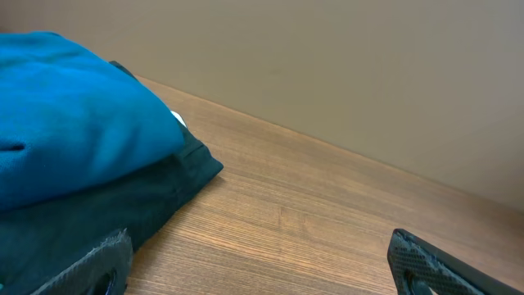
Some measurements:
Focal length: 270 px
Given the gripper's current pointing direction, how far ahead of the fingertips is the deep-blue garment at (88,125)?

11.7 centimetres.

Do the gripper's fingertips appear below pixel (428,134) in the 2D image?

Yes.

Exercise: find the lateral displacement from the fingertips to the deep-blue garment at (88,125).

Left 13.3 centimetres.

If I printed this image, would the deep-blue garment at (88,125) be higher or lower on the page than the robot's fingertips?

Higher.

